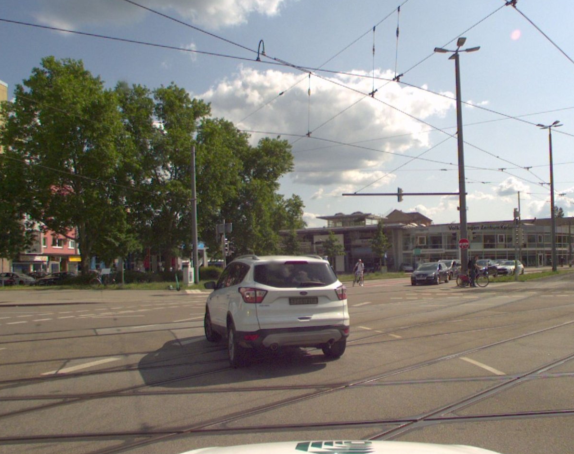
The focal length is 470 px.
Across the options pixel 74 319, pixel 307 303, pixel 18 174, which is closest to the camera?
pixel 307 303

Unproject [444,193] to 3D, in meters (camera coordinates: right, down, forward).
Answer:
(9.38, -1.89, 26.91)

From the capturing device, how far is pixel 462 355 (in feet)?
22.9

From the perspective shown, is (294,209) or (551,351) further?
(294,209)

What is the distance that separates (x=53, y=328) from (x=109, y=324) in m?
1.35

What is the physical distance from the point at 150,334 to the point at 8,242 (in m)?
30.8

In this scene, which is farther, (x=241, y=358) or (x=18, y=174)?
(x=18, y=174)

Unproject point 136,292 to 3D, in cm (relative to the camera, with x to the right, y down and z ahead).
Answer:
(-933, 416, 3027)

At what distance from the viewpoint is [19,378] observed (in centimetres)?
697

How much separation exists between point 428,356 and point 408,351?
60cm

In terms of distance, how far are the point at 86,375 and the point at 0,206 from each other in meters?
38.1

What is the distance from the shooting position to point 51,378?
678cm

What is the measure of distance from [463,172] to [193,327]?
65.1 feet

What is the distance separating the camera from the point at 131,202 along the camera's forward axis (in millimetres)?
45465

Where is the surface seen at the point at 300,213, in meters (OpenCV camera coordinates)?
(1.88, -1.46, 55.80)

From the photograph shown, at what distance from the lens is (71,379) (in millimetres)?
6685

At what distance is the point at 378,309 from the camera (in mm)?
14915

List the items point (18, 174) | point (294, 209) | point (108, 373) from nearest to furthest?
point (108, 373), point (18, 174), point (294, 209)

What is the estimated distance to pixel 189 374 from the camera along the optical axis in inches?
263

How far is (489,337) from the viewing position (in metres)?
8.52

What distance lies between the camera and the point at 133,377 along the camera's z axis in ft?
21.5

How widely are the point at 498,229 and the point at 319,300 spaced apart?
74.7 meters
